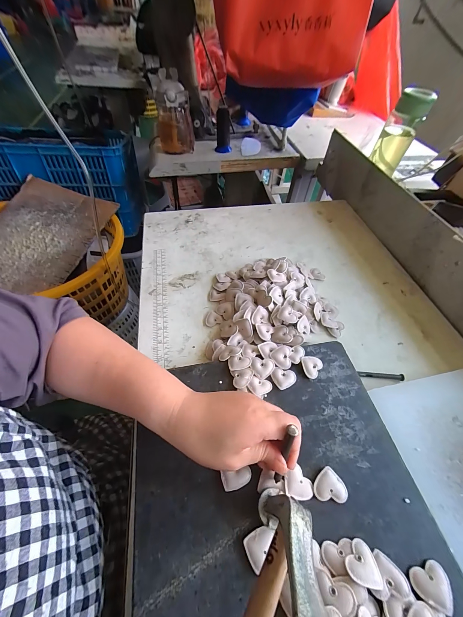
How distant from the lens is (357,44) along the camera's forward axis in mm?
533

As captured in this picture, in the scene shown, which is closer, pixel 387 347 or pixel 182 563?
pixel 182 563

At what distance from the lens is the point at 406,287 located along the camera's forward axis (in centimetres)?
46.6

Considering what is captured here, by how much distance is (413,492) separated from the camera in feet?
0.83

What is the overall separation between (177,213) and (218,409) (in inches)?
20.26

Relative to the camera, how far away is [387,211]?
510mm

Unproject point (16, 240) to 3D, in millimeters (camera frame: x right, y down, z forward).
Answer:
(-679, -216, 744)

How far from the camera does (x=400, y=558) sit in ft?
0.74

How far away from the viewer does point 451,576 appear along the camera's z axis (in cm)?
21.8

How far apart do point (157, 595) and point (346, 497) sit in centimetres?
19.8

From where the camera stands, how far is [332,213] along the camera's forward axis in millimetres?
606

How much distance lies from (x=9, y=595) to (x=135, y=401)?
0.409 ft

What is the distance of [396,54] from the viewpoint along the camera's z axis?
2.966ft

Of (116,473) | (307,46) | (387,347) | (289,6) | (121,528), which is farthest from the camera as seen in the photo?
(307,46)

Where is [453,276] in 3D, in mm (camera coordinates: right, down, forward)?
(384, -56, 408)

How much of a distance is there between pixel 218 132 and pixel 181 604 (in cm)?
105.7

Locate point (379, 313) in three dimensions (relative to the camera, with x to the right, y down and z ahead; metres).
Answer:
(0.270, 0.010, 0.429)

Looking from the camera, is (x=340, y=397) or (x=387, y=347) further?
(x=387, y=347)

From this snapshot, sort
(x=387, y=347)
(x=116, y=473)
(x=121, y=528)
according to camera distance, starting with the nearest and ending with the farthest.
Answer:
(x=121, y=528) → (x=116, y=473) → (x=387, y=347)

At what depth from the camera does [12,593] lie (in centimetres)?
13.0

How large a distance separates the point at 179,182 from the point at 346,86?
1.46 m

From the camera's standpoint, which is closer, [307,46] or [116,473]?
[116,473]

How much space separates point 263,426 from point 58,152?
109.0 cm
